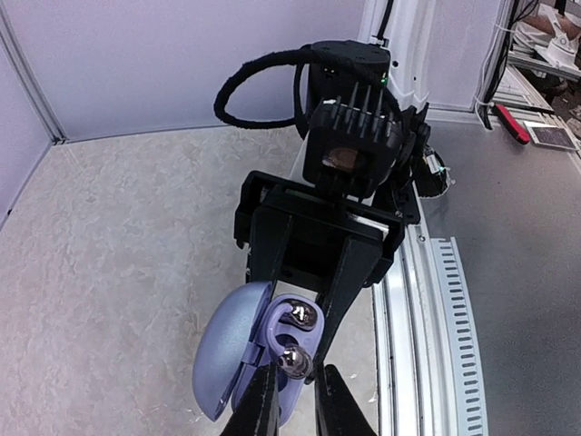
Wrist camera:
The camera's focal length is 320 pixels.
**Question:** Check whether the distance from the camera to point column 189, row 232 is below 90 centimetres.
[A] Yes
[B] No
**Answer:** [A] Yes

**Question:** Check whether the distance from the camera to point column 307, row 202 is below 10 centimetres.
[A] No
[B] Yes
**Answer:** [A] No

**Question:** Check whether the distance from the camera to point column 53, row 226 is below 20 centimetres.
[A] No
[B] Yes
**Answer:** [A] No

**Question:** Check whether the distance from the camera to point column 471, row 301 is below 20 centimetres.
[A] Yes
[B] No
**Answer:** [B] No

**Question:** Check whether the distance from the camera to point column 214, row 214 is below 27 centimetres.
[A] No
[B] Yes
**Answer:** [A] No

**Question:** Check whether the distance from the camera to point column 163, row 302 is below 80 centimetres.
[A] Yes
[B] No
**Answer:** [A] Yes

